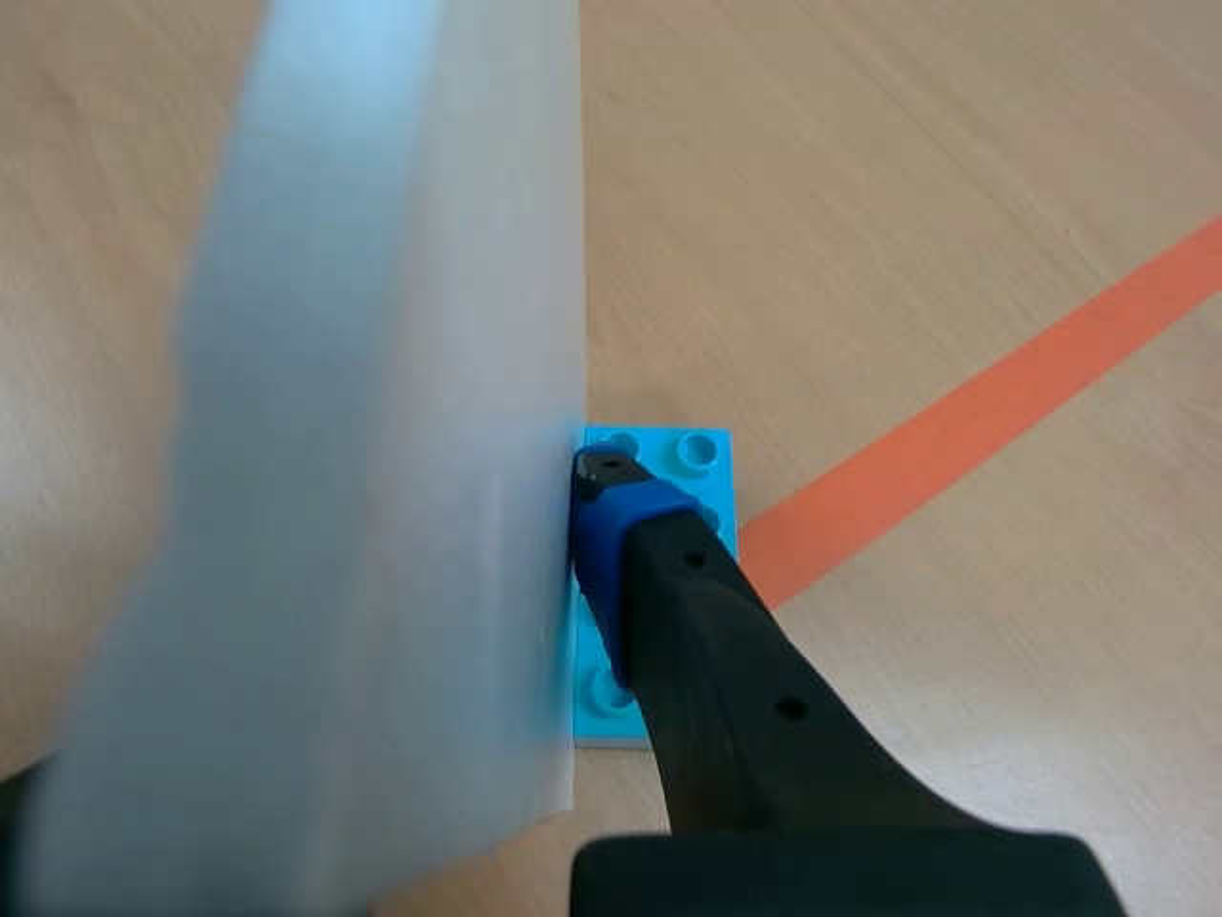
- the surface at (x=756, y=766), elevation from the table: 0.107 m
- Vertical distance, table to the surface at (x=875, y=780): 0.109 m
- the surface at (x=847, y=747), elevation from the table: 0.107 m
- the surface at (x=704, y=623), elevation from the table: 0.094 m
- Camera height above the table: 0.173 m
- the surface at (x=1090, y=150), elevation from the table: 0.000 m
